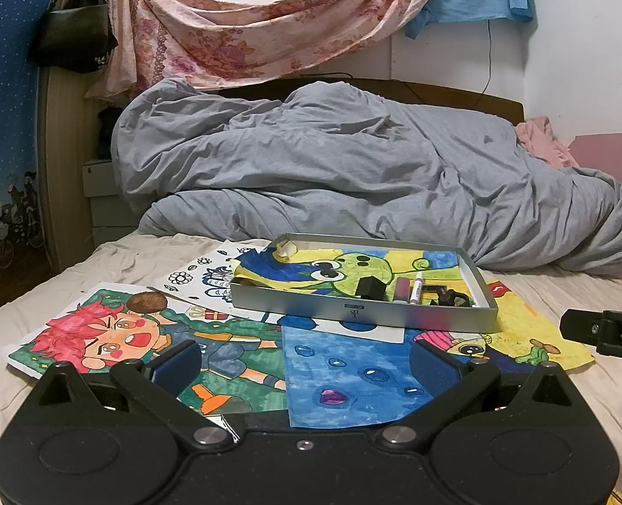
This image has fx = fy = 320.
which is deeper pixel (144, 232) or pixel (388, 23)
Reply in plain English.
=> Ranking pixel (144, 232) and pixel (388, 23) by depth, the farther comes out as pixel (388, 23).
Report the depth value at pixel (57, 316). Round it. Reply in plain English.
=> Looking through the camera, pixel (57, 316) is about 34 centimeters away.
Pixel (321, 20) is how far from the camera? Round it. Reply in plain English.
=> The camera sees pixel (321, 20) at a depth of 107 centimeters.
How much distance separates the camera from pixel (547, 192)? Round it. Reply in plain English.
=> From where the picture was taken, pixel (547, 192) is about 52 centimeters away.
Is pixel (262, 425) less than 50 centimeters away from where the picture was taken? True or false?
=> True.
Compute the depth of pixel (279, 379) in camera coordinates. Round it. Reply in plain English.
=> The camera sees pixel (279, 379) at a depth of 29 centimeters.
